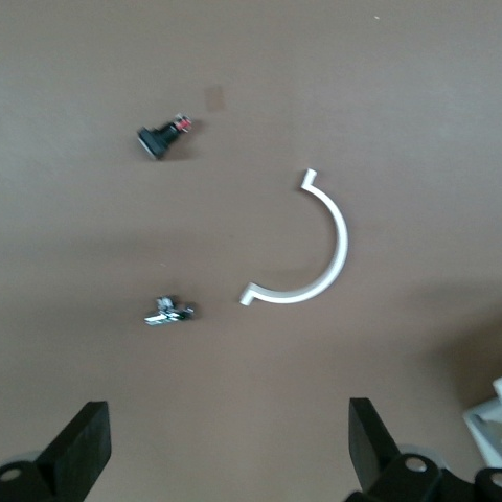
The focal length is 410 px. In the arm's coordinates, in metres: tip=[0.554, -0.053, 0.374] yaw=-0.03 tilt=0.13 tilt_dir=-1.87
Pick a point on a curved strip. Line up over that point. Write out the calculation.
Curved strip: pixel (252, 292)
Spot straight below the gripper: (259, 240)
Gap right in the image ≈ -0.010 m
Gap up in the image ≈ -0.066 m
Image right, in the arm's axes = (cos(yaw), sin(yaw)) = (cos(-0.03), sin(-0.03)) = (1.000, -0.030)
Image up, in the arm's axes = (-sin(yaw), cos(yaw)) = (0.030, 1.000)
Move = gap right · image right + gap up · image up = -0.010 · (1.000, -0.030) + (-0.066) · (0.030, 1.000) = (-0.012, -0.066) m
Target = tip + move = (0.554, -0.053) + (-0.012, -0.066) = (0.542, -0.119) m
Length of the move = √((-0.012)² + (-0.066)²) = 0.067 m
Already lined up (within 0.02 m)? 0.067 ≥ 0.02, so no
